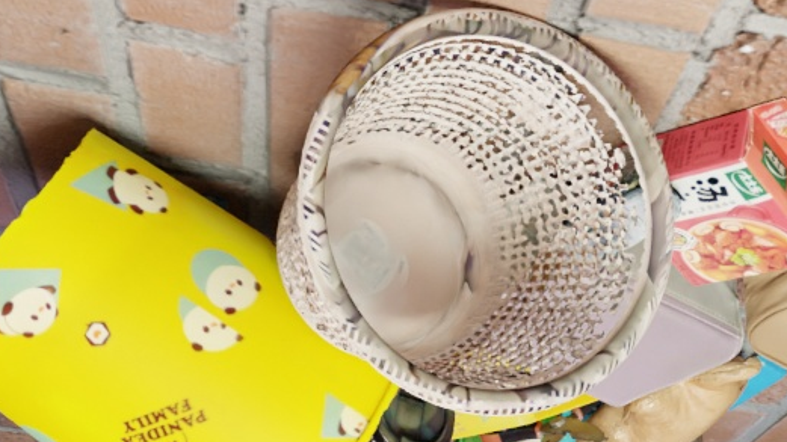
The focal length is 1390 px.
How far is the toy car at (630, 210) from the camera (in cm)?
88.5
